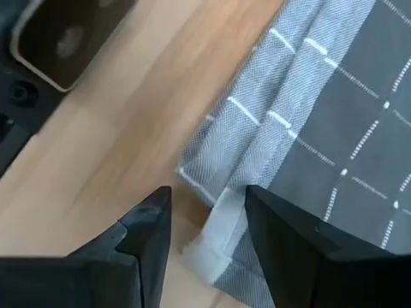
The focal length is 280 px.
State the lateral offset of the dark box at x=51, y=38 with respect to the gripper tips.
4.2 cm left
